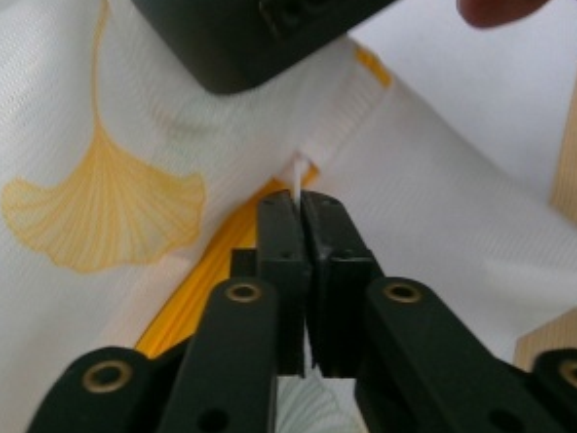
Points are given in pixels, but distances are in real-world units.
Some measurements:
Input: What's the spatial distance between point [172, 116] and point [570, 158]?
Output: 22.5 cm
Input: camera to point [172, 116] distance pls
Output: 10.7 cm
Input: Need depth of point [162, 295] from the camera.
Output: 10.7 cm
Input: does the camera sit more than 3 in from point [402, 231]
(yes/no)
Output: yes
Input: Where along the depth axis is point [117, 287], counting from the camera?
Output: 10.0 cm
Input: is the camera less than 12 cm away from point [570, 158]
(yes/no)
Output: no
